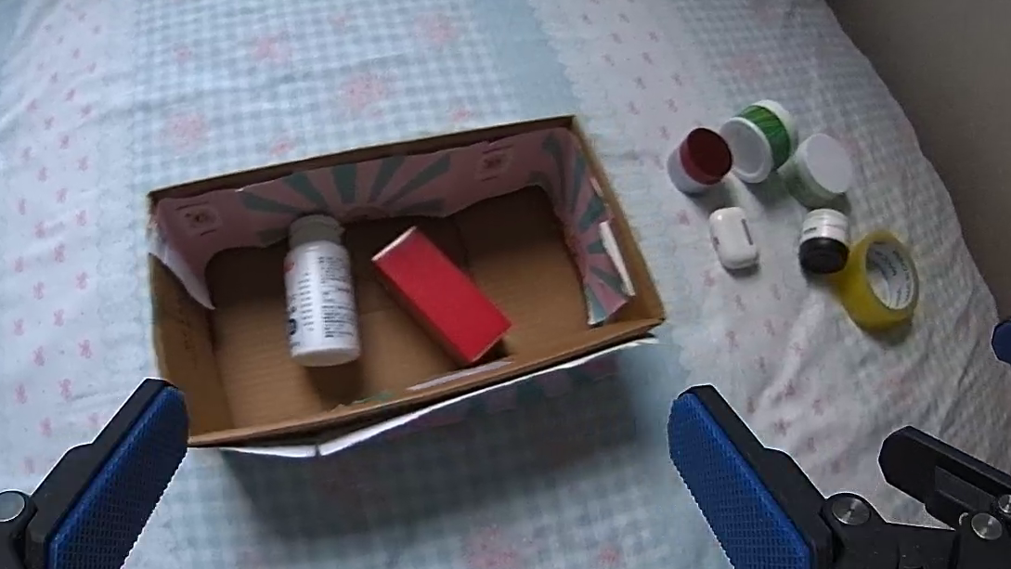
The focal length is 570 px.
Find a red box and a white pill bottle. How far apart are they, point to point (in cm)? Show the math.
Red box: at (464, 320), depth ≈ 38.5 cm
White pill bottle: at (319, 274), depth ≈ 38.4 cm
Difference in the image plane ≈ 10.3 cm
Depth difference = 38.5 - 38.4 = 0.1 cm
Distance = sqrt(difference in the image plane^2 + depth difference^2) = sqrt(10.3^2 + 0.1^2) = 10.3 cm
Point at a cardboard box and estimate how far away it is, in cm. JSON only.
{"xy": [521, 203], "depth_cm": 46.5}
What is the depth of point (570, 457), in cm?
38.4
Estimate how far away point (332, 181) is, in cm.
38.7
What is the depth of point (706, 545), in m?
0.35
